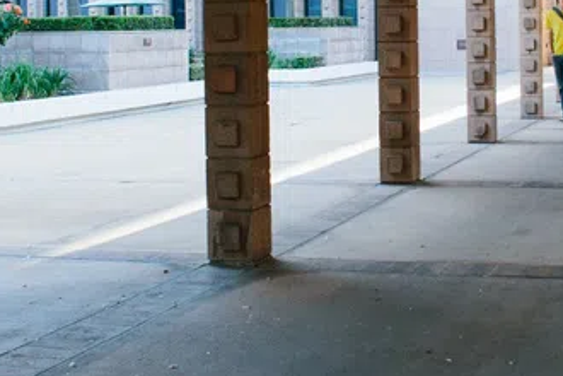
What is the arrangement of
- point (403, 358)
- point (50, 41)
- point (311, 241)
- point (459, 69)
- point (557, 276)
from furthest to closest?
1. point (459, 69)
2. point (50, 41)
3. point (311, 241)
4. point (557, 276)
5. point (403, 358)

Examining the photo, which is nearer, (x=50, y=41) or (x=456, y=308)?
(x=456, y=308)

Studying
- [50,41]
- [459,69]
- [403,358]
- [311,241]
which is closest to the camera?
[403,358]

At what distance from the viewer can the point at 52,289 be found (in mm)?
8602

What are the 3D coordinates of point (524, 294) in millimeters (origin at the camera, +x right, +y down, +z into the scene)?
(1503, 660, 7939)

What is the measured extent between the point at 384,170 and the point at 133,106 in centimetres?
1370

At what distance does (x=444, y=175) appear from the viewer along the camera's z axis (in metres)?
14.1

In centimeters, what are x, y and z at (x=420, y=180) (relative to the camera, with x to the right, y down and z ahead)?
(147, -8, 1359)

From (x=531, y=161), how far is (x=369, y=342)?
870 centimetres

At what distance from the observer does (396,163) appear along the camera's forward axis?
13481 mm

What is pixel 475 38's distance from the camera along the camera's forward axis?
17360 mm

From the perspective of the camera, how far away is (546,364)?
20.9 ft

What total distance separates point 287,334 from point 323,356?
53cm

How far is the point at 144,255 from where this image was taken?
975 centimetres

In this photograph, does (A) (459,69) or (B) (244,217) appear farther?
(A) (459,69)

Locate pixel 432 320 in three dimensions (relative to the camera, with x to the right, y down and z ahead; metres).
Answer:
(0.86, 0.75, 7.38)

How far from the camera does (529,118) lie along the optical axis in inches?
850

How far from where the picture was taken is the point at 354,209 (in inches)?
463

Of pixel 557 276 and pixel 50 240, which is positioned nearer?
pixel 557 276

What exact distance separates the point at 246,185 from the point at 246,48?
965 mm

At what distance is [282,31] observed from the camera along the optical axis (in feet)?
134

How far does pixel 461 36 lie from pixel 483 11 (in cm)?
2799

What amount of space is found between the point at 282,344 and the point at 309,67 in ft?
105
